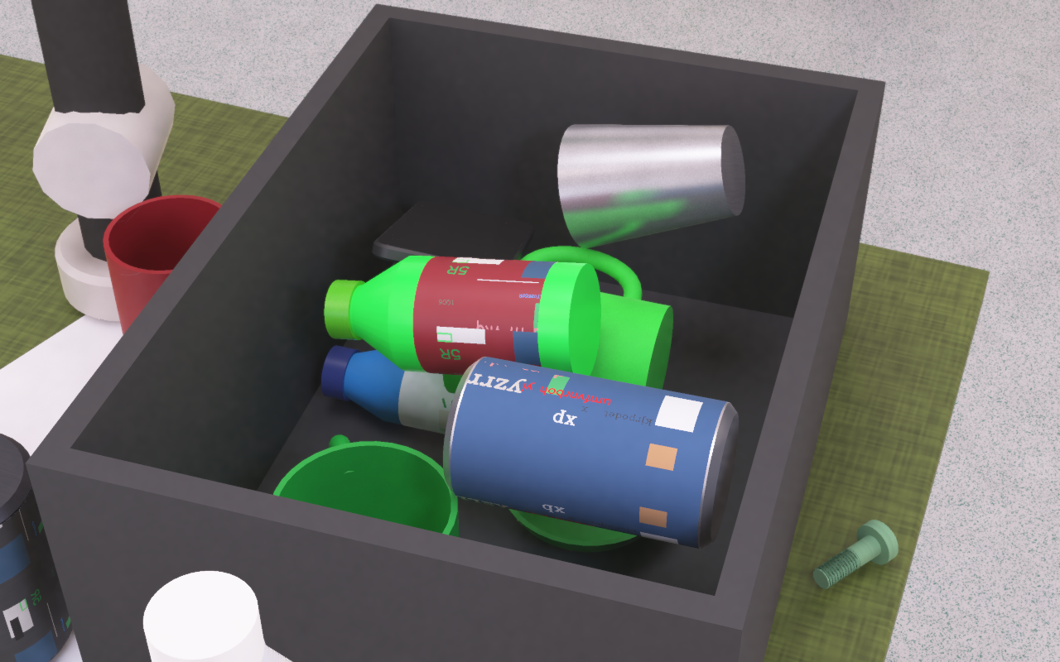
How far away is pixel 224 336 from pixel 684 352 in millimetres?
297

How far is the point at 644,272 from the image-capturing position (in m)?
1.01

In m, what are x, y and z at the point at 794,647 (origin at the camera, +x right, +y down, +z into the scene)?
(0.132, 0.158, 0.810)

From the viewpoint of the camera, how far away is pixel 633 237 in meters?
0.88

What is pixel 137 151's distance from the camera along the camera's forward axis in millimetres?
923

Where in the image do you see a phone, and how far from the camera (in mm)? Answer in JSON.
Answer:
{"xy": [453, 234], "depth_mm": 894}

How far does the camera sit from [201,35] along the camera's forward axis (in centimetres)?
249.8

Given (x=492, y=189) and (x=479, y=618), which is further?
(x=492, y=189)

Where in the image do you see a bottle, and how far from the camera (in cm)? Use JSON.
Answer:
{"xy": [472, 314], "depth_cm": 77.2}

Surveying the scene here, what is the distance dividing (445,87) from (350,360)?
177 mm

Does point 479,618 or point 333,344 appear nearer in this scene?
point 479,618

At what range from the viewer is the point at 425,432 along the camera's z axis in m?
0.92

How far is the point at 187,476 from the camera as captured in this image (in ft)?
2.18

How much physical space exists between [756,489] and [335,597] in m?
0.18

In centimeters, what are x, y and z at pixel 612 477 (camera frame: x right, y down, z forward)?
(3.5, 6.3, 69.6)

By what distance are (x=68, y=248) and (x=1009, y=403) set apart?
3.966 ft

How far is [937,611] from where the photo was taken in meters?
1.63

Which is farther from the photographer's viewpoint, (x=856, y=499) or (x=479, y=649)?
(x=856, y=499)

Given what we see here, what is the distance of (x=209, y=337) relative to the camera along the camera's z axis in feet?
2.59
